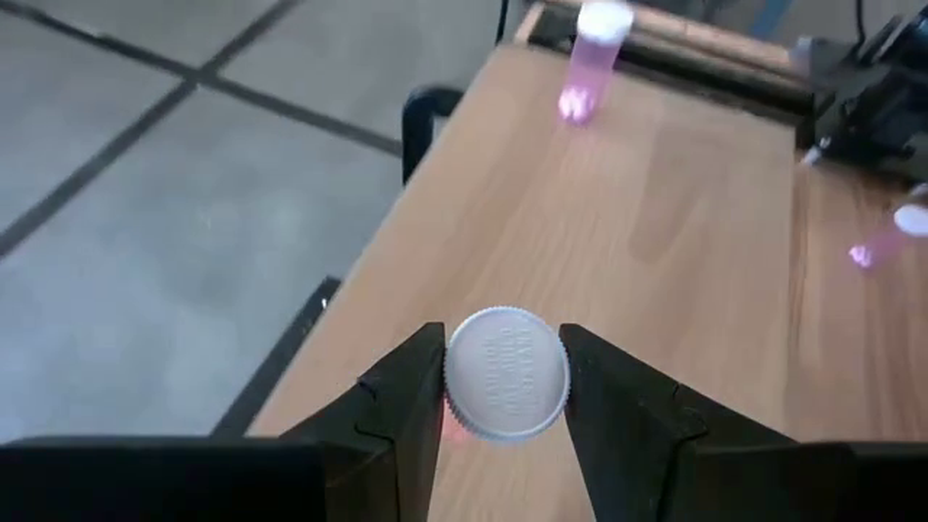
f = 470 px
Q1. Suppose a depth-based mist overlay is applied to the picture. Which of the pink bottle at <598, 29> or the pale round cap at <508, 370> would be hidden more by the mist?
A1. the pink bottle

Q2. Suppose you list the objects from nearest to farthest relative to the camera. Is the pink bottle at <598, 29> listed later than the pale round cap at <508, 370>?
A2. yes

